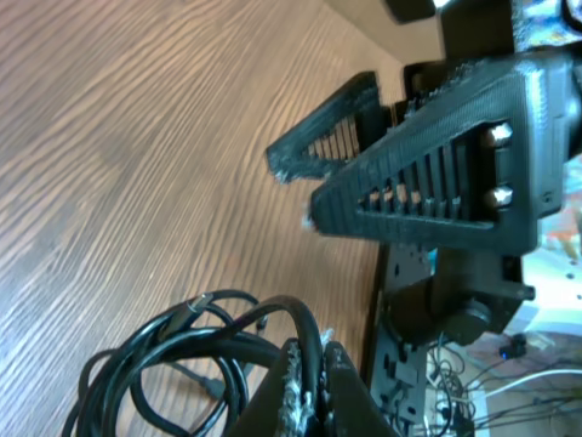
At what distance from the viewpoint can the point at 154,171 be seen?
39.0 cm

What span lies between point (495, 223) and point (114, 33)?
0.451 meters

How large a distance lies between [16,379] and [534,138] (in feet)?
1.077

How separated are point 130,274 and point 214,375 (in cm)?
10.8

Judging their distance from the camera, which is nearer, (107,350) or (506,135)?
(506,135)

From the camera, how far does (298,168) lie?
0.598 feet

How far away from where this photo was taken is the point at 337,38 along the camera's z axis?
2.236ft

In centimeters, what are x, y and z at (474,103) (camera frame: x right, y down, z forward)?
(6.4, -4.0, 13.2)

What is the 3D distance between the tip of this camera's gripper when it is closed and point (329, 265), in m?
0.351

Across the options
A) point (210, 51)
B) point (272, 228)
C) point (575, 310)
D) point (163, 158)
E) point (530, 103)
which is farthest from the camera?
point (210, 51)

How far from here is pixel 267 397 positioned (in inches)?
2.59

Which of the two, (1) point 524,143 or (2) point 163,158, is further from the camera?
(2) point 163,158

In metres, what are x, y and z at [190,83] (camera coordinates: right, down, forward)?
(-0.115, -0.156, 0.464)

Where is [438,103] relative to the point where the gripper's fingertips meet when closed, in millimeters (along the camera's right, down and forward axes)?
(46, -74, 41)

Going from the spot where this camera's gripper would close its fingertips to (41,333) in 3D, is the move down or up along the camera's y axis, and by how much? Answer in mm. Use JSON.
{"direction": "down", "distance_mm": 47}

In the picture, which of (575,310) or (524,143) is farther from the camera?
(575,310)

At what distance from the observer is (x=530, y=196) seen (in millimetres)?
142

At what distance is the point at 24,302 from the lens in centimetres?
29.2

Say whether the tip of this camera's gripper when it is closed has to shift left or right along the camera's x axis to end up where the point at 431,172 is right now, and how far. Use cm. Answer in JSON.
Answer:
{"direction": "right", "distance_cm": 4.5}

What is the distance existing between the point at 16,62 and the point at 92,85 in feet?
0.200

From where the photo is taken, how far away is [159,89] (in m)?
0.439

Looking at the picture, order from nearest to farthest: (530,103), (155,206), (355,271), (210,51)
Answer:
(530,103) < (155,206) < (355,271) < (210,51)

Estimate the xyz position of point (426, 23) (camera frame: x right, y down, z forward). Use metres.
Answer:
(0.247, -0.356, 0.701)

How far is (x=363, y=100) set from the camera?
17.9 cm

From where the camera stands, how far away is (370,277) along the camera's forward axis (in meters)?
0.466

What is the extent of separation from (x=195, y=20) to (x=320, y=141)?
0.428 m

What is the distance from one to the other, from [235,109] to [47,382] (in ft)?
1.090
